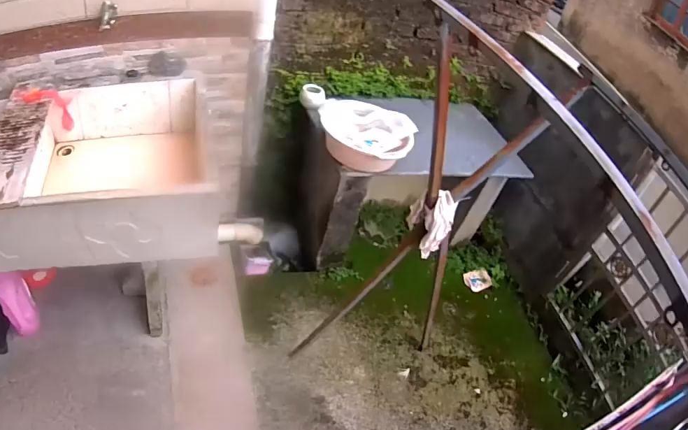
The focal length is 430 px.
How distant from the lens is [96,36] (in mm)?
1082

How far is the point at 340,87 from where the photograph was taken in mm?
1811

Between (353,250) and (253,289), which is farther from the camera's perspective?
(353,250)

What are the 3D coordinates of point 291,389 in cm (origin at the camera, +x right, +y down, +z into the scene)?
(-18.2, 65.6, 152.7)

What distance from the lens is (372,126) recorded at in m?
1.52

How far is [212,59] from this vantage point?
126.4 cm

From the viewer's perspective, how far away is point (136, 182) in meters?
1.37

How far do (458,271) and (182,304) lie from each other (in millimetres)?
1420

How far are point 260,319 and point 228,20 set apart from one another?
111.8 centimetres

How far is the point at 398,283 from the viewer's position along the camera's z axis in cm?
213.9

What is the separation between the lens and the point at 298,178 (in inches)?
87.20

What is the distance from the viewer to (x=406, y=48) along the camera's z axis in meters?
1.80

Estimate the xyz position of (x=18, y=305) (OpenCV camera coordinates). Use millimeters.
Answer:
(-1070, 285, 1112)

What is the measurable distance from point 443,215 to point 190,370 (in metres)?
1.00

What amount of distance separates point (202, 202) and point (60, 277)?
0.90 metres

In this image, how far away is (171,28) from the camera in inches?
45.96

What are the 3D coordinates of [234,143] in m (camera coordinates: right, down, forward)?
(-0.389, -0.265, 1.516)

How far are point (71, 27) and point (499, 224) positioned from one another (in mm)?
2229

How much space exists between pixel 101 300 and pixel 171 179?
1.786ft
